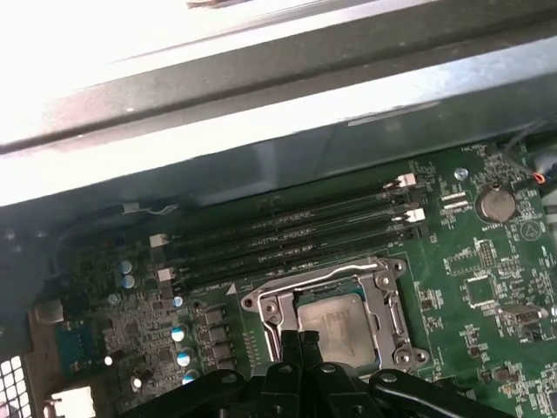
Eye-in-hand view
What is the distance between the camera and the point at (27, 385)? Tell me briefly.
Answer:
Roughly 0.176 m from the viewpoint.
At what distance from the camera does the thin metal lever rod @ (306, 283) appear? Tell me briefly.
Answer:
Depth: 0.209 m.
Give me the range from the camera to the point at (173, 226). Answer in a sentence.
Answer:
It's roughly 0.214 m from the lens.
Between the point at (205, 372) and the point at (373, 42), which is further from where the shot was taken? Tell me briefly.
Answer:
The point at (205, 372), I'd say.
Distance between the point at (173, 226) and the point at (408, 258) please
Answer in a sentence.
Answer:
They're about 0.146 m apart.
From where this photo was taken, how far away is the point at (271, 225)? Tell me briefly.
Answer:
0.213 m.
